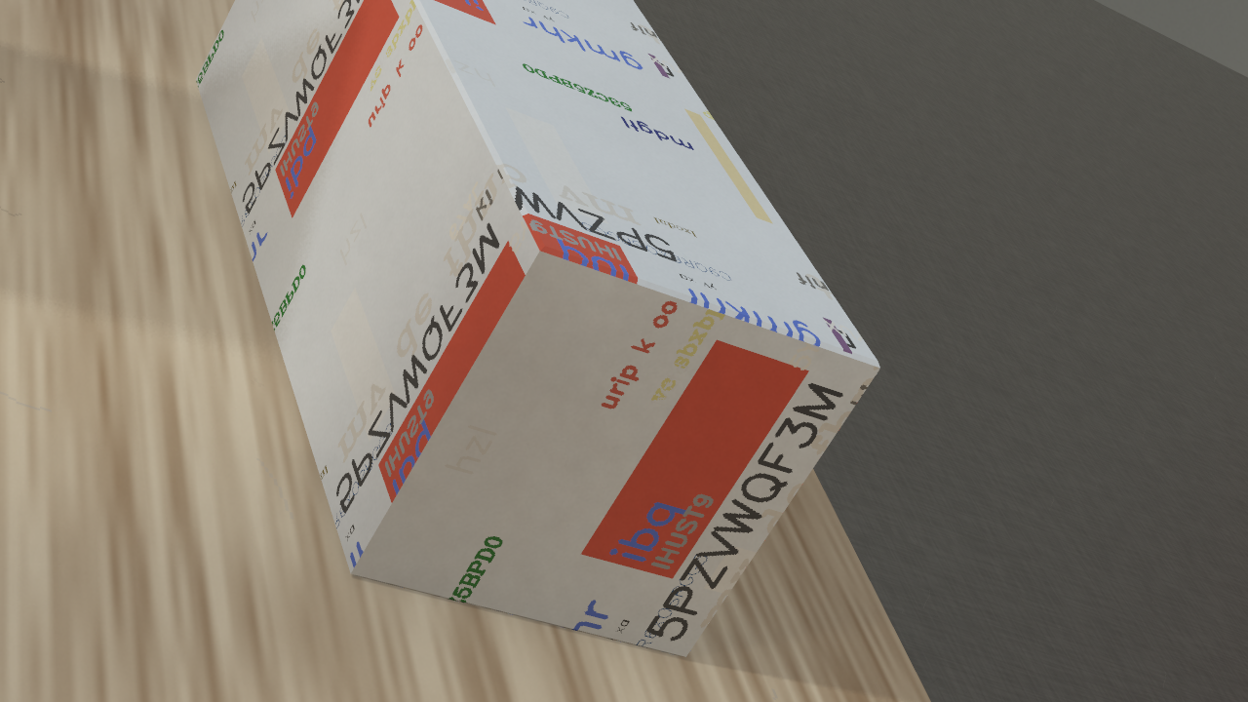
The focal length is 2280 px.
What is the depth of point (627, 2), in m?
0.52
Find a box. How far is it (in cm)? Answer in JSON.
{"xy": [526, 303], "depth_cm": 37.9}
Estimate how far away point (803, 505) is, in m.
0.52
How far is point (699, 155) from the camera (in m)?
0.46
